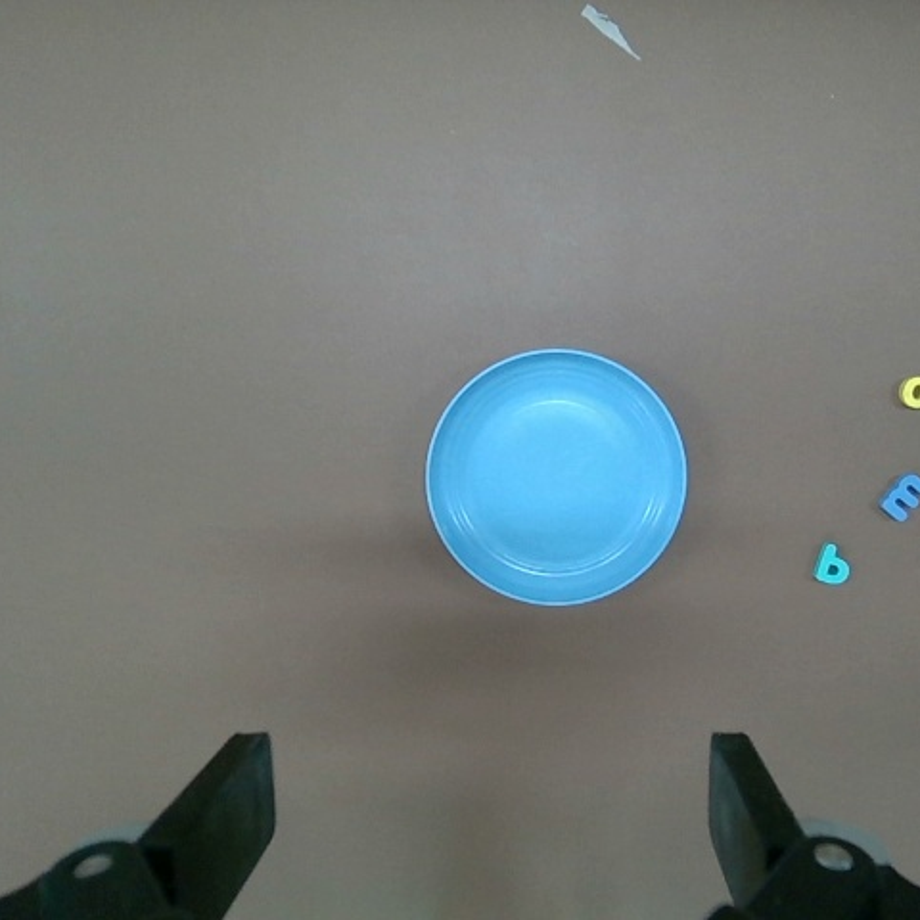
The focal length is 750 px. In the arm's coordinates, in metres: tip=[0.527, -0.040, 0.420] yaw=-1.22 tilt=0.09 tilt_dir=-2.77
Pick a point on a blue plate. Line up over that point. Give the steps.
Blue plate: pixel (558, 468)
Going straight down, the gripper lands at: (526, 453)
Error right in the image ≈ 0.025 m
Error up in the image ≈ -0.012 m
Image right, in the arm's axes = (cos(yaw), sin(yaw)) = (cos(-1.22), sin(-1.22)) = (0.344, -0.939)
Image up, in the arm's axes = (-sin(yaw), cos(yaw)) = (0.939, 0.344)
Move = error right × image right + error up × image up = 0.025 × (0.344, -0.939) + (-0.012) × (0.939, 0.344) = (-0.003, -0.028) m
New position = tip + move = (0.527, -0.040) + (-0.003, -0.028) = (0.524, -0.068) m
Distance to move = √((-0.003)² + (-0.028)²) = 0.028 m
Lined up to begin with (within 0.02 m)? 0.028 ≥ 0.02, so no
